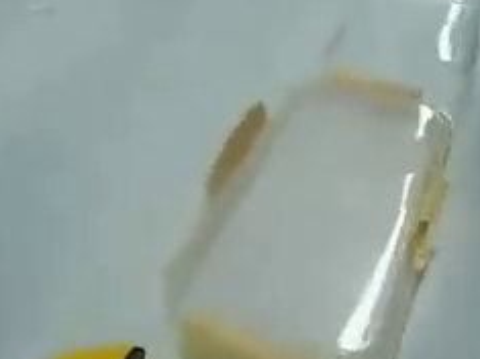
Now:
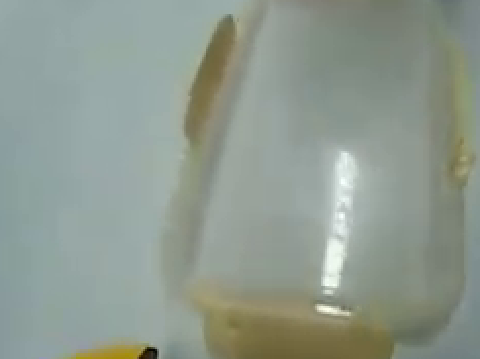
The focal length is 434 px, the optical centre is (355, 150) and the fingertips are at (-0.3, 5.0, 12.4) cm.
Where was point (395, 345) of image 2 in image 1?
out of view
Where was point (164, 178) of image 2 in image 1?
[183, 219]
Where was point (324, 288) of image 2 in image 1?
[289, 332]
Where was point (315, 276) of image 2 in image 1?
[284, 321]
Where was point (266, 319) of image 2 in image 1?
[238, 350]
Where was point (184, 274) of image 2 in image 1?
[178, 302]
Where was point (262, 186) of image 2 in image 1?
[258, 243]
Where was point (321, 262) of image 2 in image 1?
[292, 311]
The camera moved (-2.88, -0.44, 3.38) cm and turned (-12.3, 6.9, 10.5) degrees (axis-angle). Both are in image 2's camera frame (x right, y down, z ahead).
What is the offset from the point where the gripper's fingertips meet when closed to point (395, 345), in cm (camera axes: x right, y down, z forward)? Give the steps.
In image 1: out of view, so can't triangulate
Depth: about 13.9 cm
Right of the camera: about 1.4 cm
Down from the camera: about 6.8 cm
Offset = (right, down, depth) - fingertips = (1.4, 6.8, 13.9) - (-0.3, 5.0, 12.4) = (1.7, 1.8, 1.5) cm
Is that point where the fingertips would close? maybe
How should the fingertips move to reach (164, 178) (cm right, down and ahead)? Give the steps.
In image 1: (183, 219)
Lens distortion: too large to triangulate
Depth: about 17.0 cm
Right of the camera: about -8.1 cm
Down from the camera: about 1.2 cm
Offset = (right, down, depth) - fingertips = (-8.1, 1.2, 17.0) - (-0.3, 5.0, 12.4) = (-7.8, -3.8, 4.6) cm
Is that point where the fingertips would close? no
